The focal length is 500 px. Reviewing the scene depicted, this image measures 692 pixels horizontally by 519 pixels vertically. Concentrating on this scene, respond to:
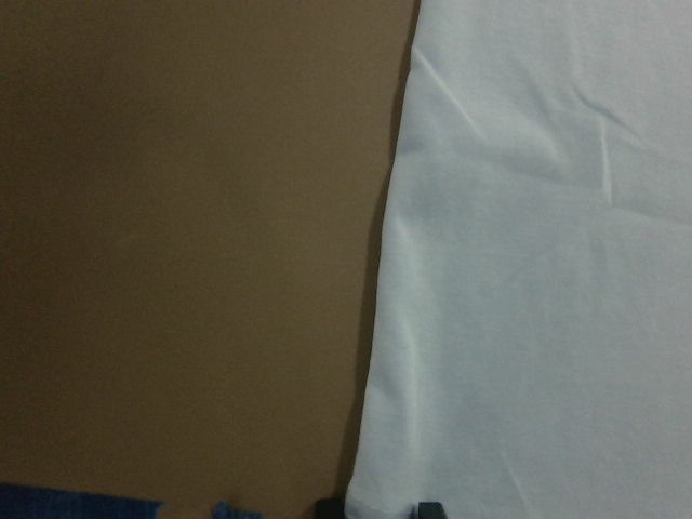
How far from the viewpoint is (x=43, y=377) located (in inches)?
5.65

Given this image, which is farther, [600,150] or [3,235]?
[600,150]

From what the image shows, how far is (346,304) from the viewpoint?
0.164m

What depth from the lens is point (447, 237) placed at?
174 mm

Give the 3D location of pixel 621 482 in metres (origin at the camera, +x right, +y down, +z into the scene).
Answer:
(0.095, 0.077, 0.174)

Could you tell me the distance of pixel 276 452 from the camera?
0.153 meters

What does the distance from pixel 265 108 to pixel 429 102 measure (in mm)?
59

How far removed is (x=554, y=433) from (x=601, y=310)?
0.155ft

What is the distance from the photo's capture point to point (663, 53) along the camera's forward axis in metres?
0.205

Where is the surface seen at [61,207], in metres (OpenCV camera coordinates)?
(-0.086, -0.017, 0.151)

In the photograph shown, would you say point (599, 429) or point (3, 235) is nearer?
point (3, 235)

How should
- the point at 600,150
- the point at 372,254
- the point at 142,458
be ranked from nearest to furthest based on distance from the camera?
the point at 142,458 → the point at 372,254 → the point at 600,150

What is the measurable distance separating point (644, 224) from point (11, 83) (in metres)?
0.224

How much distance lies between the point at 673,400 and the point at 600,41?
141mm

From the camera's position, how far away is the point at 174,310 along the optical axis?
15.3 cm

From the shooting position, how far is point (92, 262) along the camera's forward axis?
15.1cm

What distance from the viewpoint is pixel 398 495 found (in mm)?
157

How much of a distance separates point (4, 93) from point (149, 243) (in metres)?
0.064

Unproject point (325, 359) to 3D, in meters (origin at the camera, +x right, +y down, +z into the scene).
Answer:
(-0.007, 0.031, 0.160)

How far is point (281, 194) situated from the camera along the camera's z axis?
16.5 cm

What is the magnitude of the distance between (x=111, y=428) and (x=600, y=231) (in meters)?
0.178

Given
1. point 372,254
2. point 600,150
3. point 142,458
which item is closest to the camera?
point 142,458

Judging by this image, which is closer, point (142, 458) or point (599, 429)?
point (142, 458)
